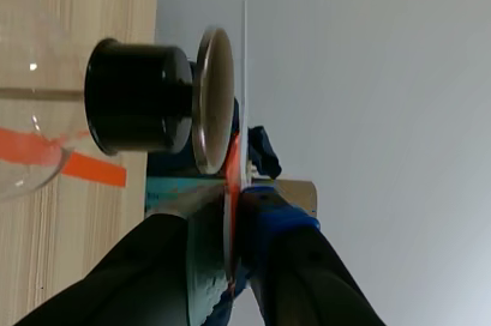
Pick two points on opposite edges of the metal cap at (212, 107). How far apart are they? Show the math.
Actual size ≈ 4.8 cm
Edges: (209, 174), (217, 28)
Size in pixels = √((217 - 209)² + (174 - 28)²) = 146 px
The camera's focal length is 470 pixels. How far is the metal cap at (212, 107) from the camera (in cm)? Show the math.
Distance from the camera = focal length × actual size / size in pixels = 470 × 4.8 / 146 = 15.5 cm
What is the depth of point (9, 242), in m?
0.30
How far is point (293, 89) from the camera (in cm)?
107.7
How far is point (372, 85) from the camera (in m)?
1.06
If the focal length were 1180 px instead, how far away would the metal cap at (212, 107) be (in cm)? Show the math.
Distance from the camera = focal length × actual size / size in pixels = 1180 × 4.8 / 146 = 38.8 cm
